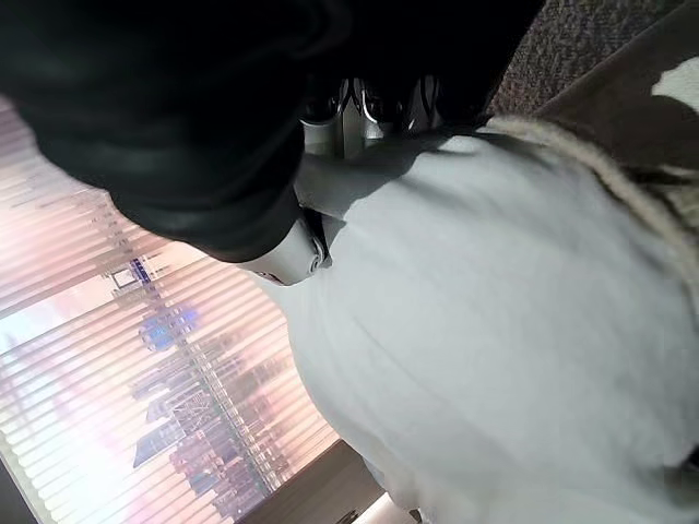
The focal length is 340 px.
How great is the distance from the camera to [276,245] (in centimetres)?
8.4

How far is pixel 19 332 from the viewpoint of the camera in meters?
1.072

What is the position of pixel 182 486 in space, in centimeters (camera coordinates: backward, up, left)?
(-118.6, -71.1, 51.0)

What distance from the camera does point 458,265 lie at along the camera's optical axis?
0.287 feet

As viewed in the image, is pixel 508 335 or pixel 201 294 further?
pixel 201 294

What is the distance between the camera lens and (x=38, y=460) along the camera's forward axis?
40.99 inches

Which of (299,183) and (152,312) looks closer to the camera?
(299,183)

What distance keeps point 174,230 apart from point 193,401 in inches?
52.11

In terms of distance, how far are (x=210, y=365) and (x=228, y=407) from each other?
17.2cm

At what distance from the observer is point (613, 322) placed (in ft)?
0.260

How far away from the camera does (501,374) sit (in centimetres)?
8.4

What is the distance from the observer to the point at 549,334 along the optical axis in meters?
0.082

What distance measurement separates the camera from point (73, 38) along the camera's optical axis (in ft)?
0.135

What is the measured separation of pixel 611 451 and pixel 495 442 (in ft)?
0.078

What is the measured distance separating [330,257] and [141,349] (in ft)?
4.229

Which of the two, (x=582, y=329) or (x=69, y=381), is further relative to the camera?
(x=69, y=381)

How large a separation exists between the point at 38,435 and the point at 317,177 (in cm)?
139.7

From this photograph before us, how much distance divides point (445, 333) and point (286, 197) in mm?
52

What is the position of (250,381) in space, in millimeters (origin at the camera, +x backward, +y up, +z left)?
(-1319, -394, 312)

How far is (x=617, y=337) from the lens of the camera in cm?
7.9

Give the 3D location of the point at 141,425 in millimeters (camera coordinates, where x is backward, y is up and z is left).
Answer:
(-1160, -491, 638)
